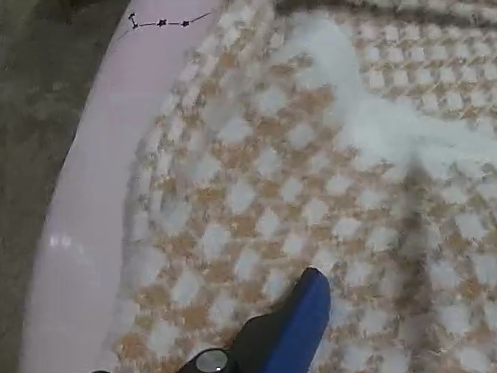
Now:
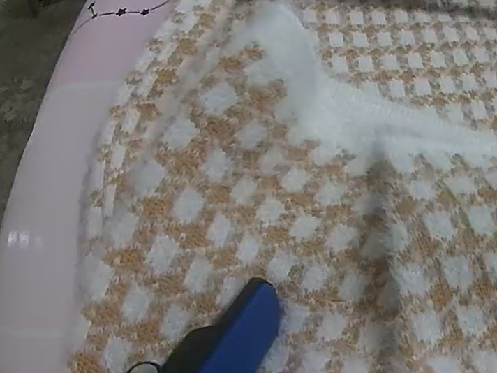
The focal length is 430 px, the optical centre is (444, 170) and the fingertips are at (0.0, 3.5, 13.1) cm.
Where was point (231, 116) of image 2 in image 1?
[282, 117]
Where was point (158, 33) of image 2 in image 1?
[200, 47]
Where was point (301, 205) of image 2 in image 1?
[344, 207]
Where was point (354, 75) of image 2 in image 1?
[389, 89]
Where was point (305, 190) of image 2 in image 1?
[347, 193]
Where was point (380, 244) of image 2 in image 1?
[416, 244]
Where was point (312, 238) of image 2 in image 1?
[354, 238]
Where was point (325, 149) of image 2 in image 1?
[365, 157]
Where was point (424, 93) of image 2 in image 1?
[455, 107]
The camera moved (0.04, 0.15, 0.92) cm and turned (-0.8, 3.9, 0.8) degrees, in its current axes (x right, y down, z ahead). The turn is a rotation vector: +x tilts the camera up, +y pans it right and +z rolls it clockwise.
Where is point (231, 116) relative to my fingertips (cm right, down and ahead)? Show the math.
Match in image 1: (282, 117)
Lens distortion: large, but it mostly cancels out here
Corrected for the turn = (282, 117) rotated by (0.8, -3.9, -0.8) degrees = (247, 112)
Shift in x = 247 − 231 = 16 px
Pixels from centre = 247 − 444 = -197 px
Depth = (focal length × move right − pixels from centre × move ahead) / shift = (430 × 0.04 − (-197) × 0.92) / 16 = (17.2 − (-181.24)) / 16 = 198.44 / 16 = 12.4 cm
Right of the camera ≈ -6.8 cm
Down from the camera ≈ -1.7 cm
From the fingertips = (right, down, depth) − fingertips = (-6.8, -1.7, 12.4) − (0.0, 3.5, 13.1) = (-6.8, -5.2, -0.7) cm
Between the fingers? no
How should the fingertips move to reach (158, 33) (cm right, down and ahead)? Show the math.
Match in image 1: (200, 47)
Lens distortion: too large to triangulate
Depth ≈ 12.3 cm
Right of the camera ≈ -10.3 cm
Down from the camera ≈ -4.9 cm
From the fingertips = (right, down, depth) − fingertips = (-10.3, -4.9, 12.3) − (0.0, 3.5, 13.1) = (-10.3, -8.4, -0.8) cm
Between the fingers? no
